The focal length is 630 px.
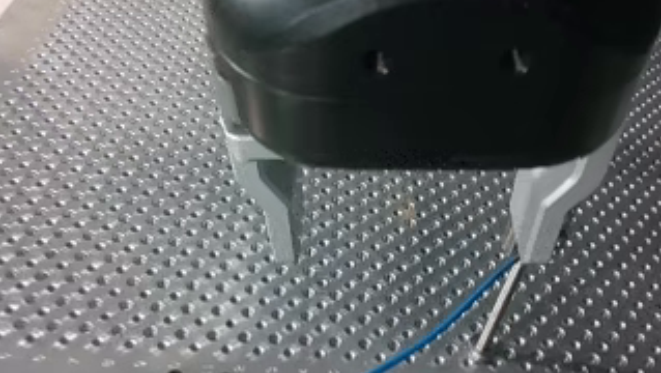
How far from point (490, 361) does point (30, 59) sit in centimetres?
50.8

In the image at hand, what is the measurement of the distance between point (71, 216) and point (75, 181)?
3.6 cm

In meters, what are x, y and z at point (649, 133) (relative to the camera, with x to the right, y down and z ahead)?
(0.328, -0.054, 0.637)

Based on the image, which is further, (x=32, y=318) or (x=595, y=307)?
(x=595, y=307)

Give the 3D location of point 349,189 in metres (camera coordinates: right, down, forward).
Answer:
(0.016, 0.003, 0.532)

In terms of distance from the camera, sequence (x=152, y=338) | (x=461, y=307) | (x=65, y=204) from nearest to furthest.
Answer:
(x=152, y=338) → (x=461, y=307) → (x=65, y=204)

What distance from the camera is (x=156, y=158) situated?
1.764ft

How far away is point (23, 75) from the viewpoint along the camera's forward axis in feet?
1.990

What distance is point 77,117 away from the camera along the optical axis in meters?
0.568

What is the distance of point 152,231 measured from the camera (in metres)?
0.477

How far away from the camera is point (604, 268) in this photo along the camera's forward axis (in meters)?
0.488

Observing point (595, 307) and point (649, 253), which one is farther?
point (649, 253)

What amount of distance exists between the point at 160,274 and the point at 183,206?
0.072 m

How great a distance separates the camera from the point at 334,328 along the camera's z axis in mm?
425

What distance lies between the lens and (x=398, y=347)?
0.419 meters

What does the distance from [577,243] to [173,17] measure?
0.489 m

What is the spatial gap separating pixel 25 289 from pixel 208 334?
12.6cm

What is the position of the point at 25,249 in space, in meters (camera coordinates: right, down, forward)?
(-0.213, 0.045, 0.454)

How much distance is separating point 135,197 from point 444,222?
0.808ft

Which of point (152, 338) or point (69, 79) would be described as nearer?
point (152, 338)

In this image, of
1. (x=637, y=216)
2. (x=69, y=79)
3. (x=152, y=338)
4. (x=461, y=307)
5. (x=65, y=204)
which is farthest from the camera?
(x=69, y=79)

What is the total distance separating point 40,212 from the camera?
482 millimetres

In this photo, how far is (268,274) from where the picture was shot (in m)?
0.455
